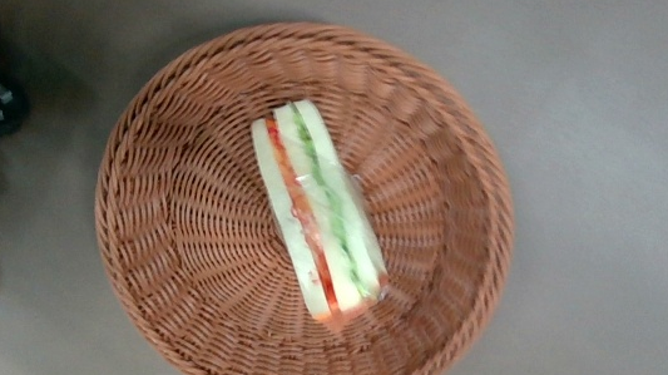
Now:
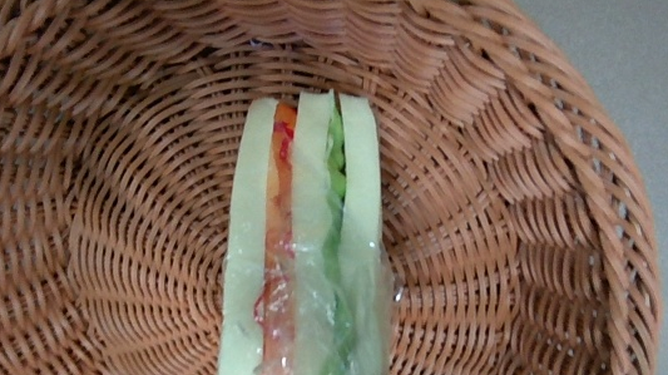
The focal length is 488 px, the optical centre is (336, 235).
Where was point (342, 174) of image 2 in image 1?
[309, 140]
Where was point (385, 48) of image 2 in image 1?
[307, 70]
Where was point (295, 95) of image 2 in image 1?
[271, 113]
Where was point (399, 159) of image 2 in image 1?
[338, 124]
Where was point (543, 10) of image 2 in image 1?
[379, 17]
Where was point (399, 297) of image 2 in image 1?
[370, 198]
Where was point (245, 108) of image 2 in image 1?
[248, 130]
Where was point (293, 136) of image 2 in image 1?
[278, 131]
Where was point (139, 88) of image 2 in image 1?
[188, 144]
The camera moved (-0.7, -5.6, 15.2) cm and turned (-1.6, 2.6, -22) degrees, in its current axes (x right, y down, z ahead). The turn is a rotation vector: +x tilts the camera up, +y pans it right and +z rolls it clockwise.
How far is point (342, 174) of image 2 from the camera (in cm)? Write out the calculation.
Same point in image 1: (309, 140)
Lens distortion: small
Without the rotation = (309, 140) rotated by (1.6, -2.6, 22) degrees = (328, 118)
Parallax in y = 118 - 174 = -56 px
Pixels from centre = 118 - 235 = -117 px
Depth = (focal length · move down - pixels from centre · move ahead) / parallax = (488 · (-5.6) - (-117) · 15.2) / (-56) = (-2732.8 - (-1778.4)) / (-56) = -954.4 / (-56) = 17.0 cm
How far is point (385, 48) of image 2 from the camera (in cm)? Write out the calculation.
Same point in image 1: (307, 70)
Lens distortion: small
Without the rotation = (307, 70) rotated by (1.6, -2.6, 22) degrees = (352, 52)
Parallax in x = 352 - 385 = -33 px
Pixels from centre = 352 - 336 = 16 px
Depth = (focal length · move right - pixels from centre · move ahead) / parallax = (488 · (-0.7) - 16 · 15.2) / (-33) = (-341.6 - 243.2) / (-33) = -584.8 / (-33) = 17.7 cm
